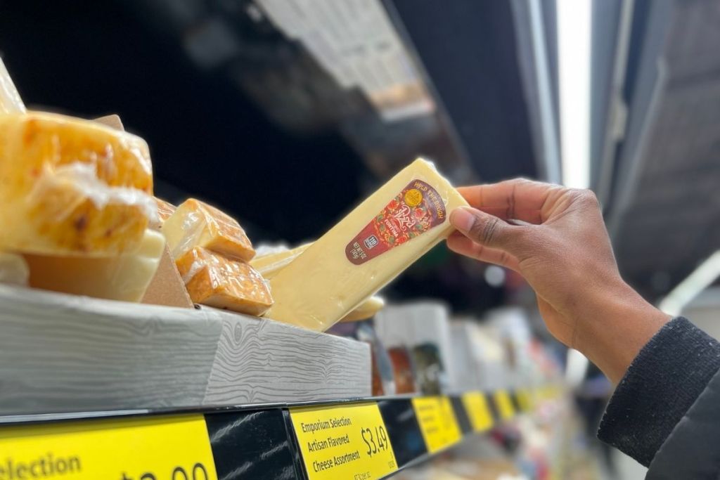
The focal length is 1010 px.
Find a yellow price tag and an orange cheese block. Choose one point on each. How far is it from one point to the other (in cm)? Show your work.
Yellow price tag: at (437, 422), depth: about 108.2 cm
Orange cheese block: at (223, 282), depth: about 71.6 cm
Offset in the image plane: about 24.3 cm
Depth offset = 108.2 - 71.6 = 36.6 cm
Distance = sqrt(offset in the image plane^2 + depth offset^2) = sqrt(24.3^2 + 36.6^2) = 43.9 cm
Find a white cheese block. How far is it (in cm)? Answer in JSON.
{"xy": [100, 272], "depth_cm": 60.5}
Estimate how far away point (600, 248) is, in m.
0.885
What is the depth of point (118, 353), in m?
0.598
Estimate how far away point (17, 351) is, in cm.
55.4
